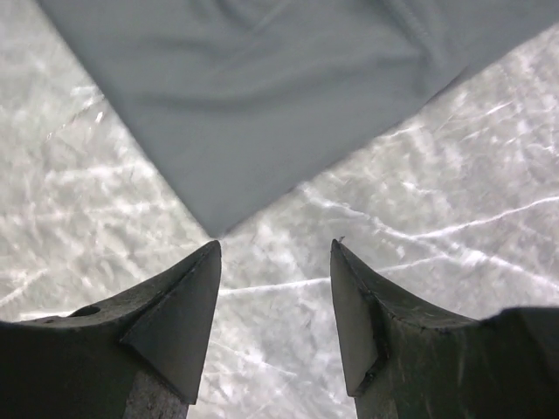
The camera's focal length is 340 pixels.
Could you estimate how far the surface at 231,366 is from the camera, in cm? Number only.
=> 28.1
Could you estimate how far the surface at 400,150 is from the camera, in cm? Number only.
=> 23.4
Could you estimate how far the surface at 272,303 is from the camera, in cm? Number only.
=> 26.5
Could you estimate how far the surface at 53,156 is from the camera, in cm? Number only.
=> 23.6
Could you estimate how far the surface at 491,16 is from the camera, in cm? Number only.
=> 21.2
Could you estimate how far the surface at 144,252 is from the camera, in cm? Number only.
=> 25.4
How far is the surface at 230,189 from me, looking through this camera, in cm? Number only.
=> 24.1
